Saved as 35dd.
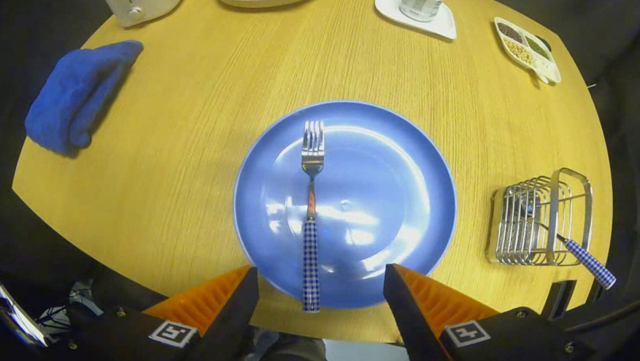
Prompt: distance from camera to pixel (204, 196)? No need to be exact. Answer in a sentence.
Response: From where the picture was taken, pixel (204, 196) is about 24 cm away.

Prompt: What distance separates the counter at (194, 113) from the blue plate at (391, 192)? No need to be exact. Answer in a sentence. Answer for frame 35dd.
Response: As the crow flies, the counter at (194, 113) to the blue plate at (391, 192) is 24 cm.

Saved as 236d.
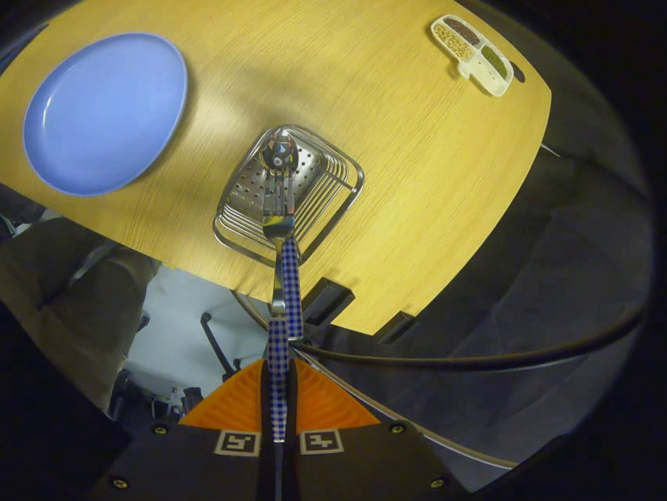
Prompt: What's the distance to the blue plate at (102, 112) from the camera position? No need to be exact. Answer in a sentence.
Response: Along the camera's viewing axis, the blue plate at (102, 112) is 14 cm out.

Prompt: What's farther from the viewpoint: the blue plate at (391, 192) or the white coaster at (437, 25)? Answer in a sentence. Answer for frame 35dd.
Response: In terms of distance to the camera, between the blue plate at (391, 192) and the white coaster at (437, 25) the larger belongs to the white coaster.

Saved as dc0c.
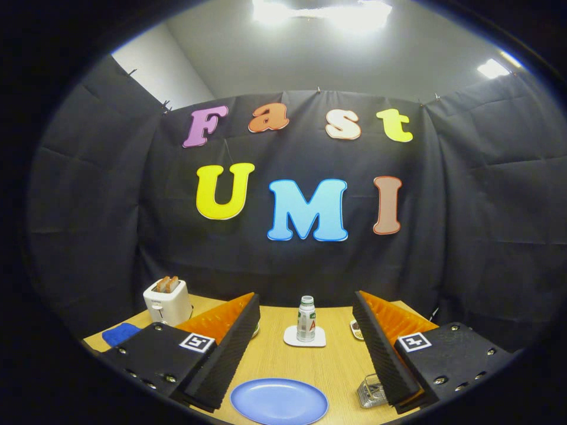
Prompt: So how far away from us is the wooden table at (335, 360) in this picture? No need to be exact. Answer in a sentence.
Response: Measured from the camera, the wooden table at (335, 360) is 36 cm away.

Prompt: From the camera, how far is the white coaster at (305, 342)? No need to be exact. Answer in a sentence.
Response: Judging by eye, the white coaster at (305, 342) is 48 cm from the camera.

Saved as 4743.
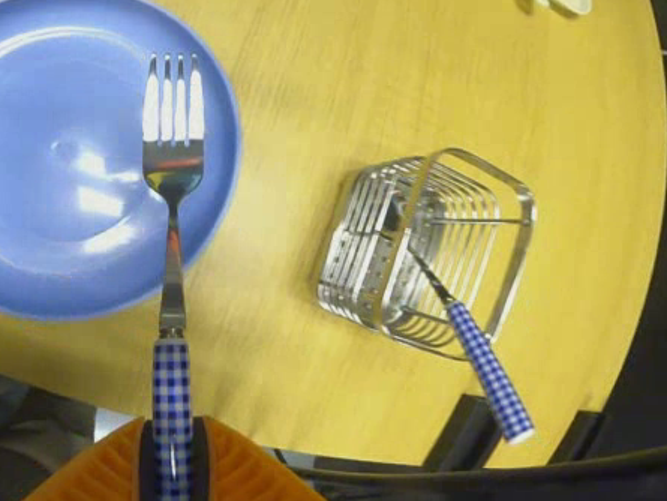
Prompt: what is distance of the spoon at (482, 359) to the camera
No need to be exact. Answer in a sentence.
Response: The estimated depth of the spoon at (482, 359) from the camera is 23 cm.

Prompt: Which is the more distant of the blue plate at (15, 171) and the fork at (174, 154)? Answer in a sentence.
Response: As for the blue plate at (15, 171) and the fork at (174, 154), the farther away is the blue plate.

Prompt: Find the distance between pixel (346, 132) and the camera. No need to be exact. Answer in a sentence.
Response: In this image, the depth of pixel (346, 132) is roughly 31 cm.

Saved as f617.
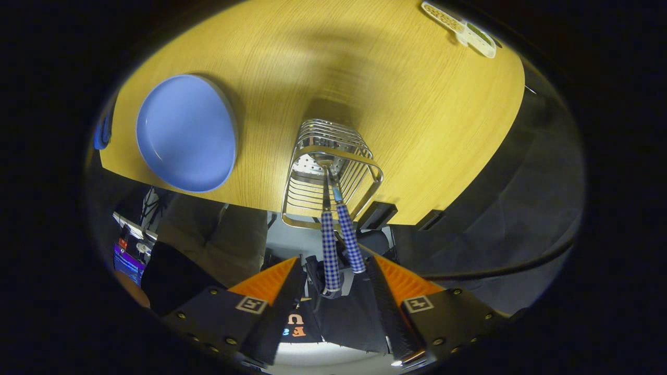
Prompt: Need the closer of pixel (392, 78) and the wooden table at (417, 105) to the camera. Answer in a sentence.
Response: Comparing pixel (392, 78) with the wooden table at (417, 105), the nearer to the camera is pixel (392, 78).

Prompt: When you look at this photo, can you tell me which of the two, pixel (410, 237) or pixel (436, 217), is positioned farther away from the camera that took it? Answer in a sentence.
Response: Seen from the camera, of pixel (410, 237) and pixel (436, 217) the further one is pixel (410, 237).

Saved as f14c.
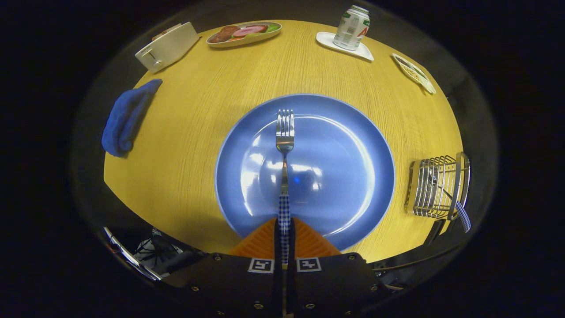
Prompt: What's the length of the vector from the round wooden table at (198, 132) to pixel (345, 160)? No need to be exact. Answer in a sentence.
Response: The real-world distance between the round wooden table at (198, 132) and pixel (345, 160) is approximately 20 cm.

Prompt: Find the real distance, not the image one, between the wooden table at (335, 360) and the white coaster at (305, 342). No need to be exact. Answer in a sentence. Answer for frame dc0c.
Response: Measured point to point, the wooden table at (335, 360) and the white coaster at (305, 342) are 13 cm apart.

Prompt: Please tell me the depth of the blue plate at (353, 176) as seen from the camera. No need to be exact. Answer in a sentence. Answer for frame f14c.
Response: The camera is separated from the blue plate at (353, 176) by 16 cm.

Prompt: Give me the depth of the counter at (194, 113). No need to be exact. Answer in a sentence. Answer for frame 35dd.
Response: The camera's distance to the counter at (194, 113) comes out to 26 cm.

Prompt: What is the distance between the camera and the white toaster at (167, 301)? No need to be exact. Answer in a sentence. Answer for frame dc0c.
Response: The camera's distance to the white toaster at (167, 301) comes out to 46 cm.

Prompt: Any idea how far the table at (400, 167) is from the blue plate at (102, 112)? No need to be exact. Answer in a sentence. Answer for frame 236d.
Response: As the crow flies, the table at (400, 167) to the blue plate at (102, 112) is 34 cm.

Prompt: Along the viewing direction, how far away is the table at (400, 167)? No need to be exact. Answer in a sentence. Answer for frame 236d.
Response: The table at (400, 167) lies at roughly 28 cm from the camera.

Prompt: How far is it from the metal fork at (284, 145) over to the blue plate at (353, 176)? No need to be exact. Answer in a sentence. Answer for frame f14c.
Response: A straight line from the metal fork at (284, 145) to the blue plate at (353, 176) would be 9 cm long.

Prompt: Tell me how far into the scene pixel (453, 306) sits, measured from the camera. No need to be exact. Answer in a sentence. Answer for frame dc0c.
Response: In camera coordinates, pixel (453, 306) has a depth of 50 cm.

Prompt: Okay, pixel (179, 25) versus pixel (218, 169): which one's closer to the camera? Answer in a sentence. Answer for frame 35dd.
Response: Between pixel (218, 169) and pixel (179, 25), the nearer to the camera turns out to be pixel (218, 169).

